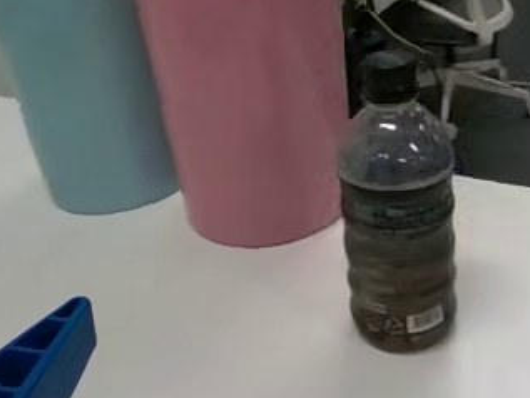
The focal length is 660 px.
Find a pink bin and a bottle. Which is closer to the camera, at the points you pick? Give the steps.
Pink bin: at (248, 77), depth ≈ 46.0 cm
Bottle: at (395, 206), depth ≈ 36.1 cm
Depths: 36.1 < 46.0
Closer: bottle
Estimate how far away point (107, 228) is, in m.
0.568
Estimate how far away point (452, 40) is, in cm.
245.4
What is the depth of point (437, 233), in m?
0.376
